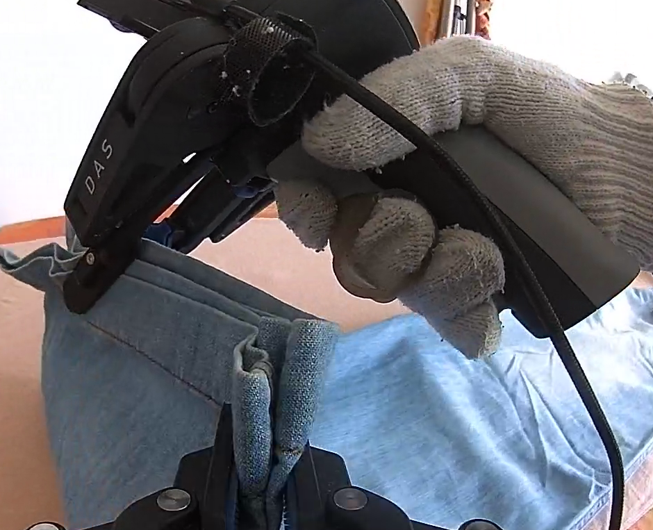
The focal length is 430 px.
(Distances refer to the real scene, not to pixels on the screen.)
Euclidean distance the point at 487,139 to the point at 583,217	4 centimetres
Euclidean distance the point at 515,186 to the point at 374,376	22 centimetres
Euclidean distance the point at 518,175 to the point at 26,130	56 centimetres
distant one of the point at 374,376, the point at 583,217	the point at 374,376
